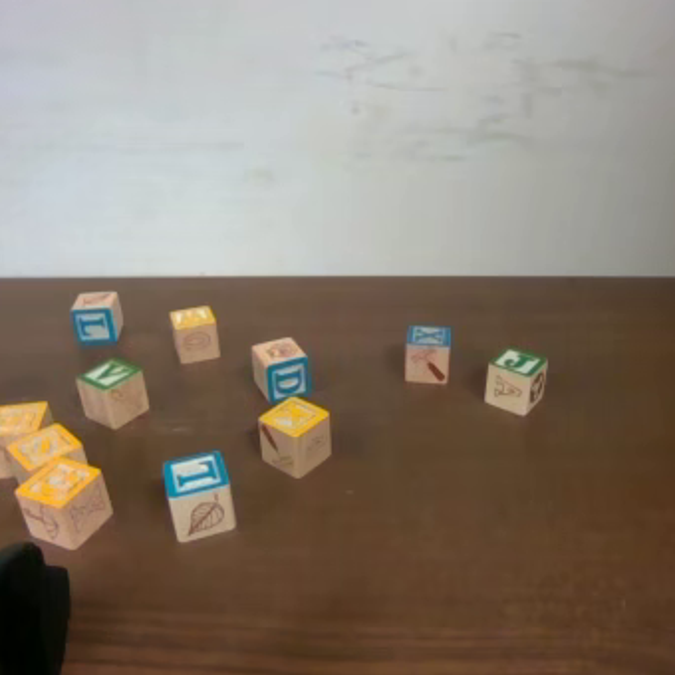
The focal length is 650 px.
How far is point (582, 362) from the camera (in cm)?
48.5
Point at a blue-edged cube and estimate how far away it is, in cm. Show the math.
Position in the image: (96, 310)
Edges: (97, 292), (97, 344)
Apparent span = 344 - 292 = 52 px
Actual span ~ 4.1 cm
Distance from the camera = focal length * actual span / apparent span = 650 * 4.1 / 52 = 51.2 cm
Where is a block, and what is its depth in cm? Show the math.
Position in the image: (197, 477)
Edges: (192, 457), (208, 537)
Apparent span = sqrt((208 - 192)**2 + (537 - 457)**2) = 82 px
Actual span ~ 4.2 cm
Distance from the camera = focal length * actual span / apparent span = 650 * 4.2 / 82 = 33.3 cm
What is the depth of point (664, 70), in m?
0.535
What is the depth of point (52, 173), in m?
0.580
